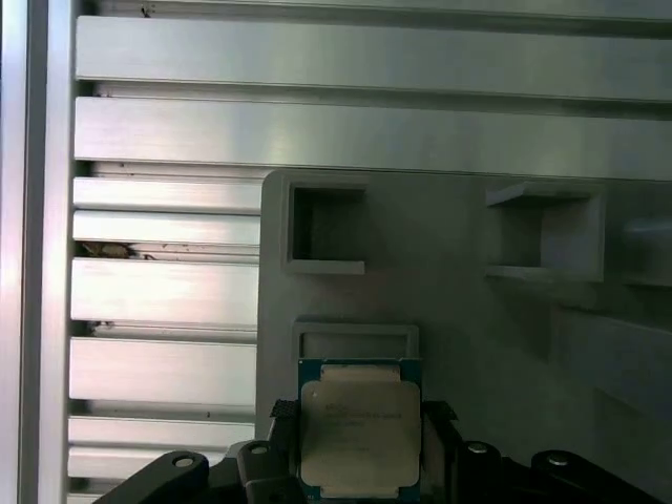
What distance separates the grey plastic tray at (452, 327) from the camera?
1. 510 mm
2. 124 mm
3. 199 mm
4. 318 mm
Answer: 3. 199 mm
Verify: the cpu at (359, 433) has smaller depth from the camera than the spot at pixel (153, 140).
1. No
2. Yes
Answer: 2. Yes
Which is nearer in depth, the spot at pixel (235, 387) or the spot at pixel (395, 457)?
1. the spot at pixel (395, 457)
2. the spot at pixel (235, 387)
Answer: 1. the spot at pixel (395, 457)
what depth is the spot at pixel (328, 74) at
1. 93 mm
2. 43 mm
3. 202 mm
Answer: 3. 202 mm
